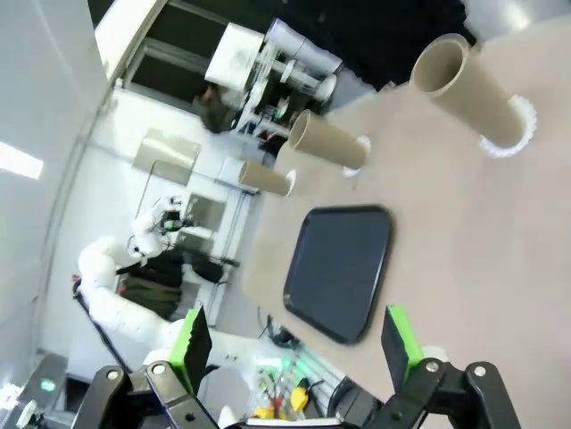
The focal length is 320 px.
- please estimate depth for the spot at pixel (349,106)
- 2.643 meters
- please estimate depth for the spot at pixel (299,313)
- 0.728 meters
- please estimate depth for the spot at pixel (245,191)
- 4.522 meters
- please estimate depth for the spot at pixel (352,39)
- 0.741 meters
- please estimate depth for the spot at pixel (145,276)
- 3.822 meters
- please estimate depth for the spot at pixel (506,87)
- 0.372 meters
